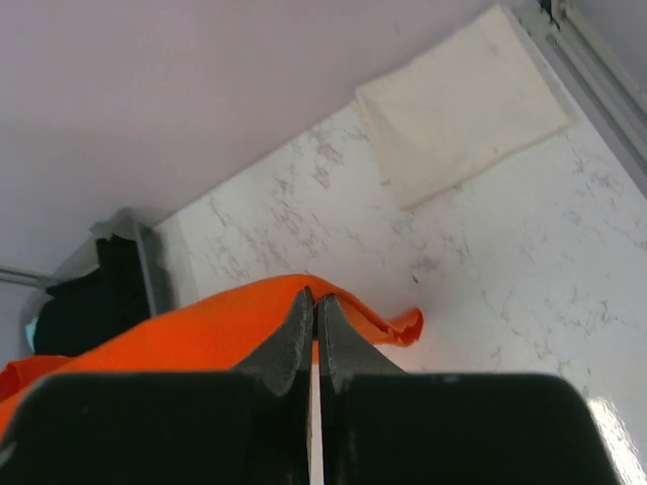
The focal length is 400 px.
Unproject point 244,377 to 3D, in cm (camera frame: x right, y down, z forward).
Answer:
(-0.7, 1.2, 3.5)

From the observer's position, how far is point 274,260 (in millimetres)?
688

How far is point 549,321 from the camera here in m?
0.453

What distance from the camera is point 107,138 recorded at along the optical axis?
0.648 metres

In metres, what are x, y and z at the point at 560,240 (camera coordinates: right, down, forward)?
(0.287, -0.003, 0.470)

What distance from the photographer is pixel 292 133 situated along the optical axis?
736 millimetres

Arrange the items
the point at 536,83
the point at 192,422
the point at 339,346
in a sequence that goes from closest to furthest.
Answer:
the point at 192,422 → the point at 339,346 → the point at 536,83

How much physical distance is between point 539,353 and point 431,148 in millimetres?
306

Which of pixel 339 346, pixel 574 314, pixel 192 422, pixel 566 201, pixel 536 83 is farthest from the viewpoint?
pixel 536 83

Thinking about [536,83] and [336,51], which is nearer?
[536,83]

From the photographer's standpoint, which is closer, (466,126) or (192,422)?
(192,422)

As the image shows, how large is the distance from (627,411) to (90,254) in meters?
0.951

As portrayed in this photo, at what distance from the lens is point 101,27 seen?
49.0 cm

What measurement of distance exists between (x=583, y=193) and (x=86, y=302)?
91.2 centimetres

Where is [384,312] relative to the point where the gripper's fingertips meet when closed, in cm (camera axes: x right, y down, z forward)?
(9.1, 7.7, 41.0)

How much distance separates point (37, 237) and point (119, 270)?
0.739 feet

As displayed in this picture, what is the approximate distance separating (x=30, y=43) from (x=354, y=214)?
48.4 centimetres

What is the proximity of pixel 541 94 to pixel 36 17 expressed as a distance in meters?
0.626

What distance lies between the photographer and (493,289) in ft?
1.619

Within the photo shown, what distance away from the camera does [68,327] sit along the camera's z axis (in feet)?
2.671

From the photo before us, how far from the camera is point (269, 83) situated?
2.043 feet

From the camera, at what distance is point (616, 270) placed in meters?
0.434

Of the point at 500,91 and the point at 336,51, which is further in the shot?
the point at 336,51

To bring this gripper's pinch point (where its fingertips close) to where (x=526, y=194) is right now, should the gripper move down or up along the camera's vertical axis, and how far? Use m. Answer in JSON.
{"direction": "up", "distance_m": 0.084}

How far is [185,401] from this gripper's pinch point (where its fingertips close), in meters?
0.117

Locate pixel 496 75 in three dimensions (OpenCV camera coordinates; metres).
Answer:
(0.244, -0.235, 0.546)

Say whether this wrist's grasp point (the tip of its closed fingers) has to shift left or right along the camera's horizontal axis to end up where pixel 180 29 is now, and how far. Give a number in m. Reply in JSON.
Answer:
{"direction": "left", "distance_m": 0.184}
